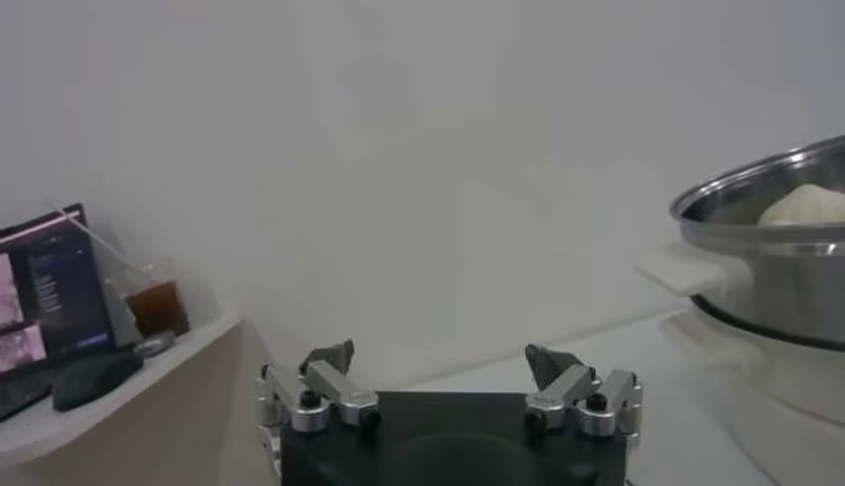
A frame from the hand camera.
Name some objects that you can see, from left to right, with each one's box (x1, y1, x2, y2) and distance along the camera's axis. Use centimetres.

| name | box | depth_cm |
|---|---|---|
| laptop | [0, 213, 115, 421] | 71.1 |
| black computer mouse | [53, 350, 144, 411] | 47.8 |
| metal steamer pot | [671, 136, 845, 351] | 25.3 |

